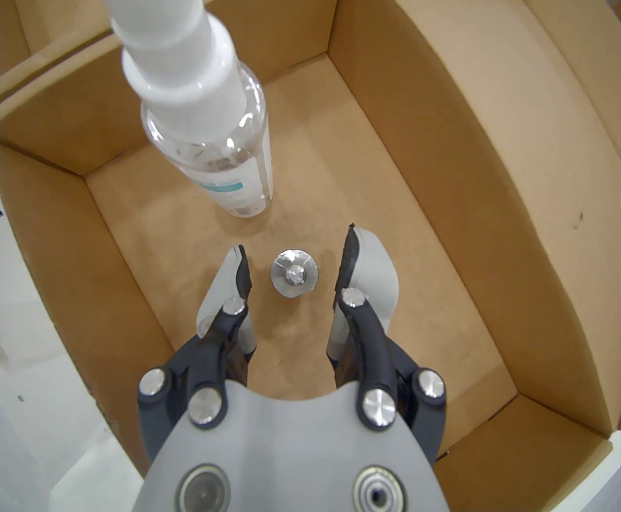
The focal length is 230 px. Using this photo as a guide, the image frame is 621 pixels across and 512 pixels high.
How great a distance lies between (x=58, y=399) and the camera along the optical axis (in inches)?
5.90

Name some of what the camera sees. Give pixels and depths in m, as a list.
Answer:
- cardboard box (436, 145): 0.133 m

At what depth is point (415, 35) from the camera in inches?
4.34

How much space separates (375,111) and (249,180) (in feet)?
0.391

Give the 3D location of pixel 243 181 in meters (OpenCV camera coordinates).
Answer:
(-0.024, -0.025, 0.093)

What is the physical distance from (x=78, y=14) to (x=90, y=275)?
13.3 cm

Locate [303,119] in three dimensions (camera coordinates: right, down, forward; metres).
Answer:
(0.000, -0.092, 0.169)

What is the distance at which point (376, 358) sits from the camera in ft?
0.222

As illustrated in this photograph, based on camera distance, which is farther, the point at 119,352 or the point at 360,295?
the point at 119,352

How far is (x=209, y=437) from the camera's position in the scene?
0.051m

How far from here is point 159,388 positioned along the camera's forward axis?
2.51 inches

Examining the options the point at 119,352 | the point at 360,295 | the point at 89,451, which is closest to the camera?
the point at 360,295

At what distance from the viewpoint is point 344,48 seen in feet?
0.506

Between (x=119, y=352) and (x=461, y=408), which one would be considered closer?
(x=119, y=352)

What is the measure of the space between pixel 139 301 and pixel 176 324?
2.7 cm

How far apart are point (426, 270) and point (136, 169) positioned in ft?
0.719

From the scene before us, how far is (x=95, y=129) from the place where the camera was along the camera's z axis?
0.130m

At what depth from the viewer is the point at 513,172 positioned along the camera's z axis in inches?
4.25
